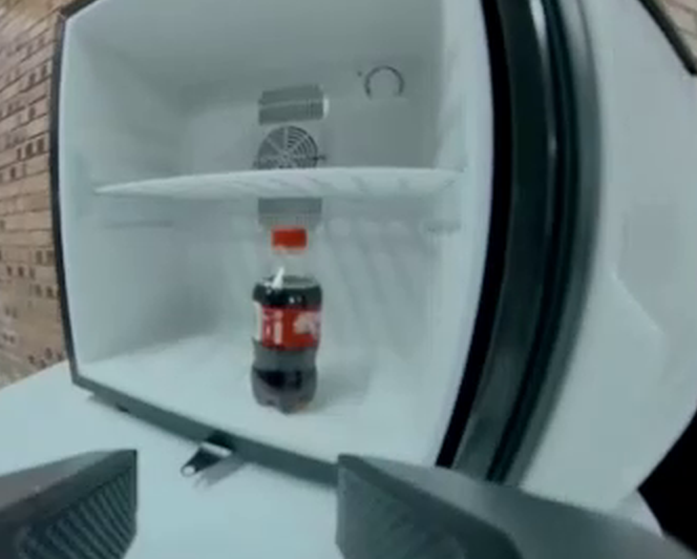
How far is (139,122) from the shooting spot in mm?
328

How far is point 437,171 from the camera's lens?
0.752 ft

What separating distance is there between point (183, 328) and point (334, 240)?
0.260 meters

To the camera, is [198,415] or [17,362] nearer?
[198,415]

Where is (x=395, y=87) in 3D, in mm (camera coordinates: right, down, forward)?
(69, -234, 381)

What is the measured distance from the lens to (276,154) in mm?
403

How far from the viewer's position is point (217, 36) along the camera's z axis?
30.4cm

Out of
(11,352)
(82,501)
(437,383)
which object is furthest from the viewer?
(11,352)

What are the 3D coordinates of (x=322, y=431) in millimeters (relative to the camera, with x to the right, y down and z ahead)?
(-17, 128, 255)

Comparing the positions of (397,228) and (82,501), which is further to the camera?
(397,228)

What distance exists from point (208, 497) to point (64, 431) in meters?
0.192

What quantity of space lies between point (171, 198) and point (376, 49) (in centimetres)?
33.5

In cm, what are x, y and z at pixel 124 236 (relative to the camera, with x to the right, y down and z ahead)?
(-26.8, -6.0, 32.2)

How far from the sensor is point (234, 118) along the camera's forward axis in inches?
16.09

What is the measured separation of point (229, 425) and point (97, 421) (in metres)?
0.179

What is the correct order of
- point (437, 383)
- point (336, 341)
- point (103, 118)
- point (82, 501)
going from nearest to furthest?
point (82, 501)
point (437, 383)
point (103, 118)
point (336, 341)

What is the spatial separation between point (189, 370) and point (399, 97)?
412 millimetres

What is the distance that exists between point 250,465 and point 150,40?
19.10 inches

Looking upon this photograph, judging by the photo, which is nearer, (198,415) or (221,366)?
(198,415)

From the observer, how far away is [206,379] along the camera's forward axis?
0.304 m

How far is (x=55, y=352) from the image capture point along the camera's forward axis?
76.6 centimetres

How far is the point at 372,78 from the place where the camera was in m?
0.382

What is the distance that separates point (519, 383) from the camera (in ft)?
0.543
